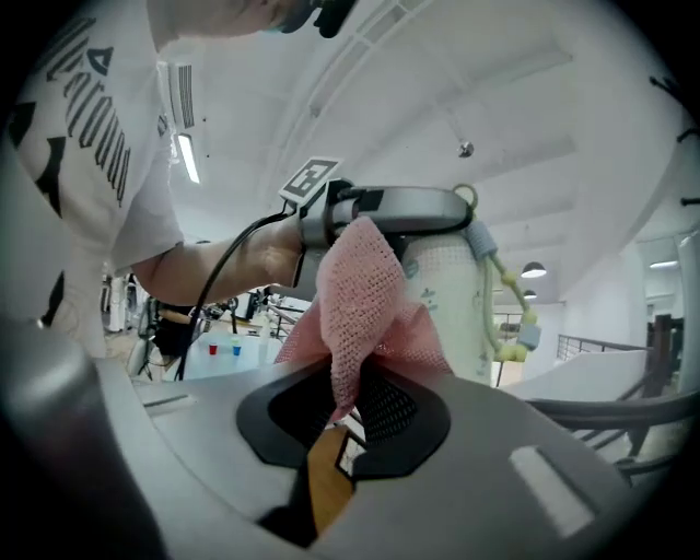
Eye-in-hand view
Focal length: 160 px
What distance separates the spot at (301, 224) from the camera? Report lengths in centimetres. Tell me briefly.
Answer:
I'd say 13 centimetres.
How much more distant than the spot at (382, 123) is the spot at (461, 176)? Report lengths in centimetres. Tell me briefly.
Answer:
Estimated 55 centimetres.
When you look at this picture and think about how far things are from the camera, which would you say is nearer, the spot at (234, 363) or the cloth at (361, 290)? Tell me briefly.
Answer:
Closer: the cloth at (361, 290)
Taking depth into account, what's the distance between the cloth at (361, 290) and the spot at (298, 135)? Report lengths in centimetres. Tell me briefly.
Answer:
Somewhere around 273 centimetres.
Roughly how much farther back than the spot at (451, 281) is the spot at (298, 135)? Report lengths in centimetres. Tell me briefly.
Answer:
Close to 176 centimetres.
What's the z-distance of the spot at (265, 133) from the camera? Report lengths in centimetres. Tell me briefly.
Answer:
I'd say 193 centimetres.
